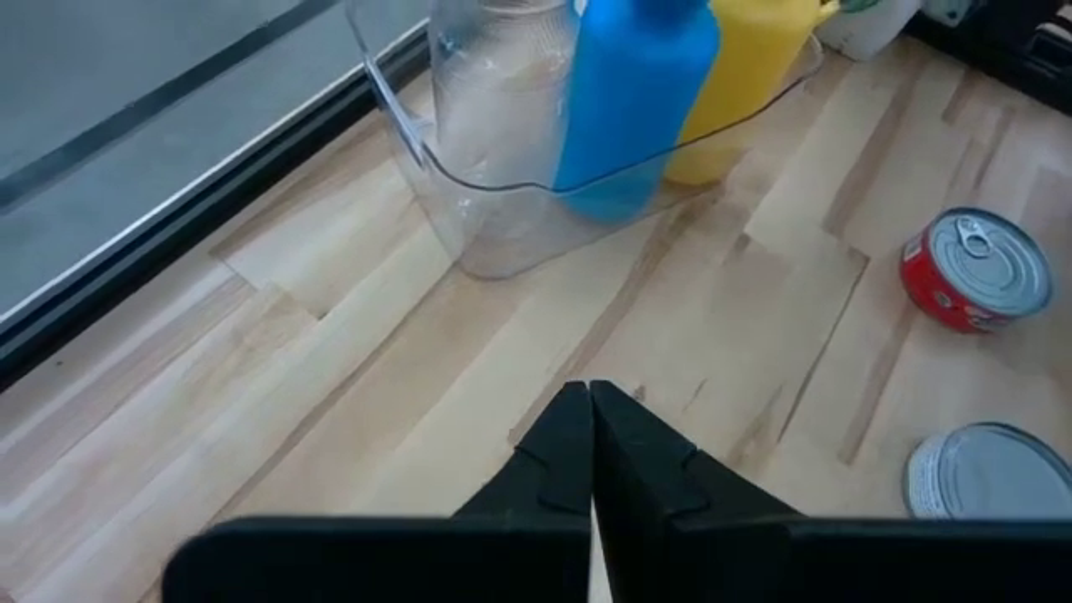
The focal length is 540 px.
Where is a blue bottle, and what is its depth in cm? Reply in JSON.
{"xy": [649, 39], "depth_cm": 25.8}
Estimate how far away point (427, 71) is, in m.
0.426
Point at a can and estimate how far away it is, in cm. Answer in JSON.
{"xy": [977, 278], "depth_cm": 35.7}
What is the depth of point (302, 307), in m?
0.326
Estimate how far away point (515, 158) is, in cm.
29.0
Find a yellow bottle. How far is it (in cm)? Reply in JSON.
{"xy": [767, 25], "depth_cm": 28.3}
